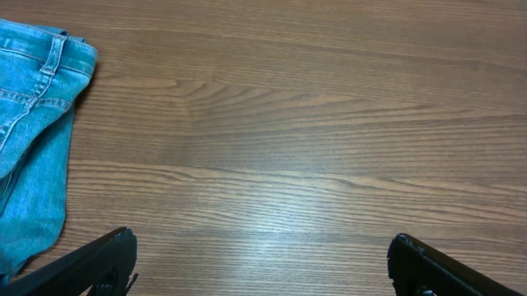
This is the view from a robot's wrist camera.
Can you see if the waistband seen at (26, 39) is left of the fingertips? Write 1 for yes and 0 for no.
1
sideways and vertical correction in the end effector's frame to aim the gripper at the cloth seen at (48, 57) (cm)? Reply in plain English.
The in-plane displacement from the gripper axis to the cloth seen at (48, 57) amounts to 24.5 cm to the left and 3.3 cm up.
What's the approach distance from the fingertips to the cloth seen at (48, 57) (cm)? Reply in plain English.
Only counting the approach direction, the cloth seen at (48, 57) is forward of the fingertip plane by 24.4 cm.
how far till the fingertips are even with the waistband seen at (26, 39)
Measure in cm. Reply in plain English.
In the gripper's forward direction, the gap from the tips to the waistband seen at (26, 39) measures 24.6 cm.
